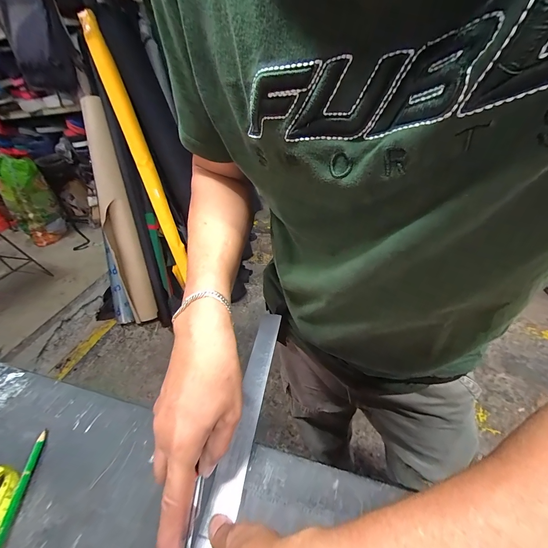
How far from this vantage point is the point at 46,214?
221.5cm

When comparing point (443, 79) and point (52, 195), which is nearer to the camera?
point (443, 79)

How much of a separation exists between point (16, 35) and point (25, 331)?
148.9cm

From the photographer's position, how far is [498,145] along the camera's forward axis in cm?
12.8

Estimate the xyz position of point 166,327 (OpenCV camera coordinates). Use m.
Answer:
(-0.685, 0.342, 1.665)

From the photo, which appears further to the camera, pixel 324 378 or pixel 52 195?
pixel 52 195

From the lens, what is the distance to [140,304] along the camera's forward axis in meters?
1.64

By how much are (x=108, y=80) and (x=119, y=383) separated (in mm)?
1583

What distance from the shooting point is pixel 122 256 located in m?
1.57

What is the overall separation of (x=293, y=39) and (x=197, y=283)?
0.20 metres

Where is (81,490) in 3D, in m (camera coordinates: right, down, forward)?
(-0.197, 0.221, 0.268)

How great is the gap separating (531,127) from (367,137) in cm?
7.4

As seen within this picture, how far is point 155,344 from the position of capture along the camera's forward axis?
1.58m

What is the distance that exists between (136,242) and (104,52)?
97.0cm

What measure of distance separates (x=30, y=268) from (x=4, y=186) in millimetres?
631

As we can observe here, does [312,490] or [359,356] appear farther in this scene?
[359,356]

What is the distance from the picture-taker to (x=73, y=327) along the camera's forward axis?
1617 mm

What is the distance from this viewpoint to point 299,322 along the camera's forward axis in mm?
329

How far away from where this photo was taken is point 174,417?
0.679 feet

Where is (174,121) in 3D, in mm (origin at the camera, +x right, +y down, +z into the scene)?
(-584, -893, 1538)

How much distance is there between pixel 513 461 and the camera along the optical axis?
0.388 ft

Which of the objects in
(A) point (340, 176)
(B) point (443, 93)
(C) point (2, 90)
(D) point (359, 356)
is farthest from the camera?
(C) point (2, 90)

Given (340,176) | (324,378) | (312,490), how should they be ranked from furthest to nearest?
1. (324,378)
2. (312,490)
3. (340,176)
